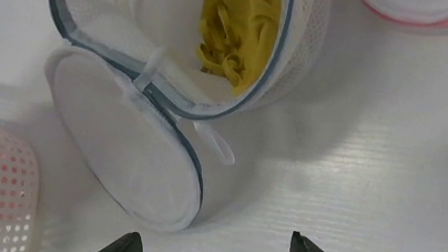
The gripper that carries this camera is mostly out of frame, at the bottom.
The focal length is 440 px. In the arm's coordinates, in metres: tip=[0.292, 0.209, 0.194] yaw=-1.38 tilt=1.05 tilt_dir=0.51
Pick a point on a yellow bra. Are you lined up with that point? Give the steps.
Yellow bra: pixel (238, 27)
Where the gripper would land if it went straight down: (348, 239)
Offset right in the image ≈ -0.070 m
Offset up in the image ≈ 0.158 m
Image right, in the arm's axes = (cos(yaw), sin(yaw)) = (cos(-1.38), sin(-1.38)) = (0.190, -0.982)
Image up, in the arm's axes = (-sin(yaw), cos(yaw)) = (0.982, 0.190)
Move = offset right * image right + offset up * image up = -0.070 * (0.190, -0.982) + 0.158 * (0.982, 0.190) = (0.142, 0.099) m
New position = tip + move = (0.292, 0.209) + (0.142, 0.099) = (0.434, 0.308) m
Distance to move = sqrt(0.142^2 + 0.099^2) = 0.173 m
Lined up (within 0.02 m)? 0.173 >= 0.02, so no
